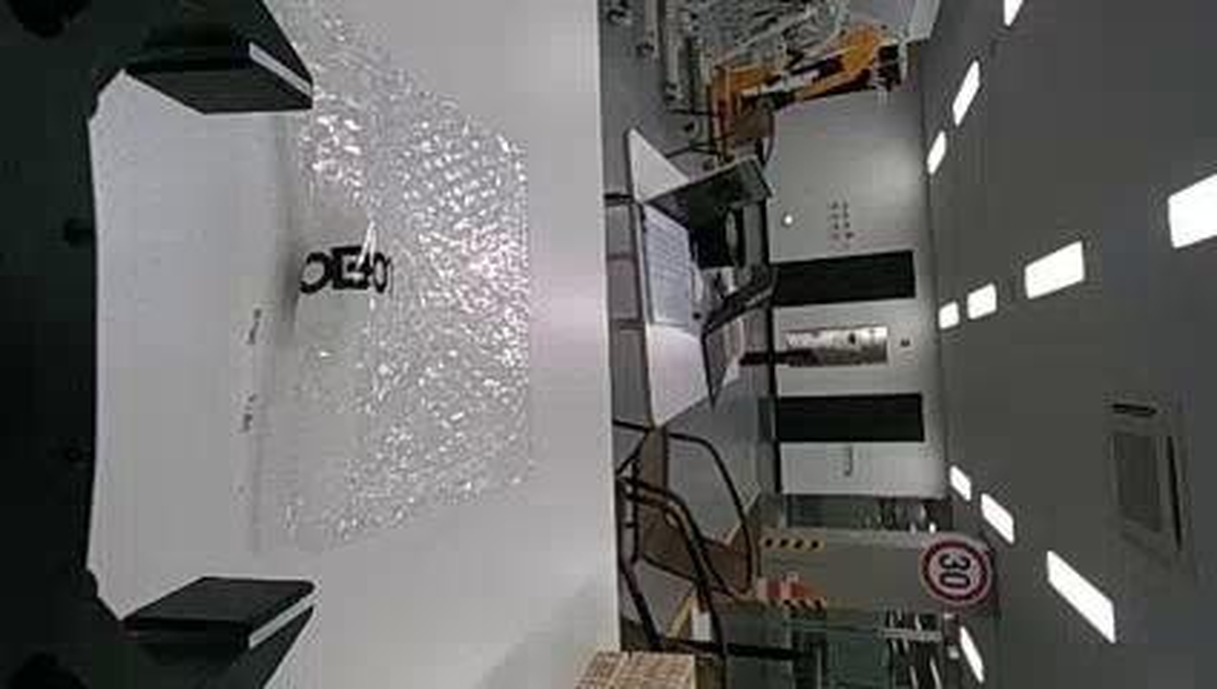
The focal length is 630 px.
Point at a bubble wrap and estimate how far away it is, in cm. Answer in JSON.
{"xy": [400, 414], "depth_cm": 32.8}
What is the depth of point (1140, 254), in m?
3.296
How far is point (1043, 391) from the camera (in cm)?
458.6
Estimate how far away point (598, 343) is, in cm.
66.5
